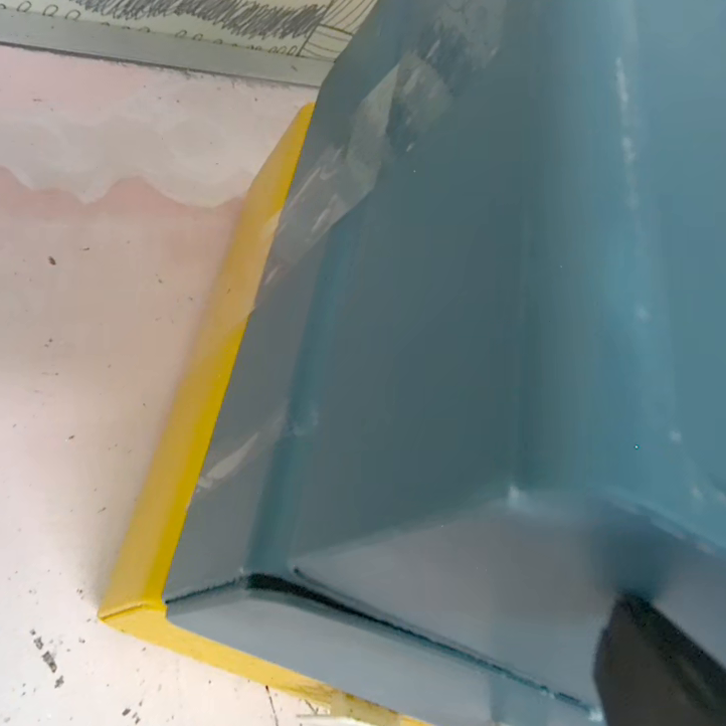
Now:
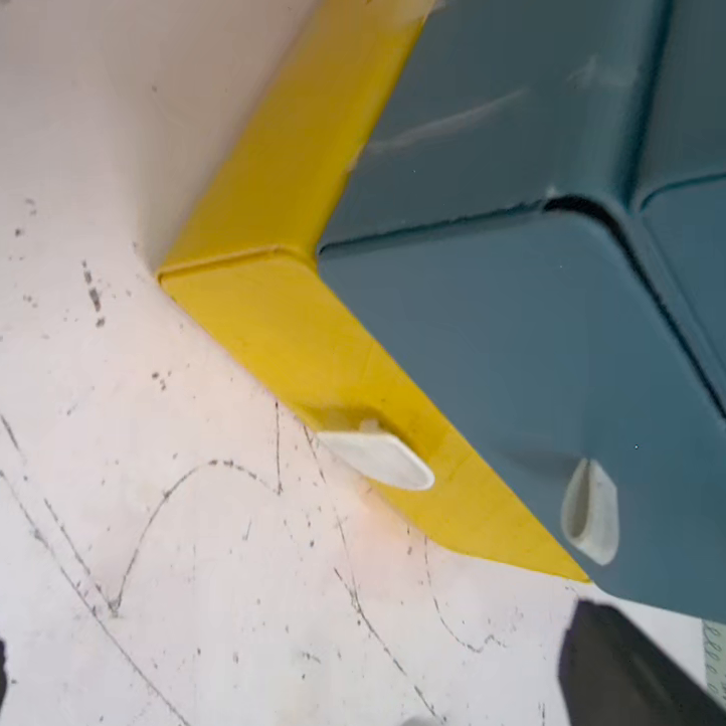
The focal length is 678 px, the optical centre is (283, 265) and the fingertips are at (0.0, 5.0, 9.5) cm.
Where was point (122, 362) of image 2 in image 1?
[88, 712]
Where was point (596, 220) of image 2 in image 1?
[282, 590]
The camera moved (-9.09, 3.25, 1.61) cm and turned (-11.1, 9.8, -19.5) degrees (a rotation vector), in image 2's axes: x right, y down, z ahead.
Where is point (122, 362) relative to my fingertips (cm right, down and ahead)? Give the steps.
Same point in image 1: (88, 712)
Lens distortion: small
Corrected for the turn = (88, 712) rotated by (11.1, -9.8, 19.5) degrees = (-137, 467)
Parallax in x = -137 - 122 = -259 px
Pixels from centre = -137 - 283 = -420 px
Depth = (focal length × move right - pixels from centre × move ahead) / parallax = (678 × (-9.09) - (-420) × 1.61) / (-259) = (-6163.02 - (-676.2)) / (-259) = -5486.82 / (-259) = 21.2 cm
Right of the camera ≈ -5.0 cm
Down from the camera ≈ 2.8 cm
From the fingertips = (right, down, depth) - fingertips = (-5.0, 2.8, 21.2) - (0.0, 5.0, 9.5) = (-5.0, -2.2, 11.7) cm
Between the fingers? no
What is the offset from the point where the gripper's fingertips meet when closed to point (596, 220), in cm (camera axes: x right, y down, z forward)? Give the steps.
Same point in image 1: (282, 590)
Lens distortion: small
Corrected for the turn = (282, 590) rotated by (11.1, -9.8, 19.5) degrees = (87, 412)
Parallax in x = 87 - 596 = -509 px
Pixels from centre = 87 - 283 = -196 px
Depth = (focal length × move right - pixels from centre × move ahead) / parallax = (678 × (-9.09) - (-196) × 1.61) / (-509) = (-6163.02 - (-315.56)) / (-509) = -5847.46 / (-509) = 11.5 cm
Right of the camera = (x - centre x) × depth / focal length = (596 - 283) × 11.5 / 678 = 5.3 cm
Down from the camera = (y - centre y) × depth / focal length = (220 - 265) × 11.5 / 678 = -0.8 cm
From the fingertips = (right, down, depth) - fingertips = (5.3, -0.8, 11.5) - (0.0, 5.0, 9.5) = (5.3, -5.8, 2.0) cm
Between the fingers? no
